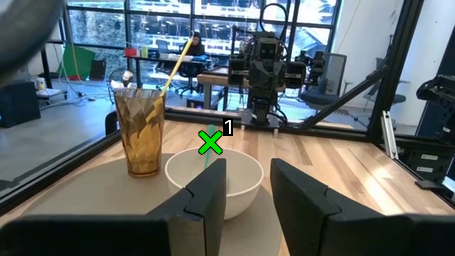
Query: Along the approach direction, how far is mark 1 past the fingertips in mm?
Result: Approx. 301 mm.
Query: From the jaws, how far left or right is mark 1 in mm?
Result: Left 47 mm.
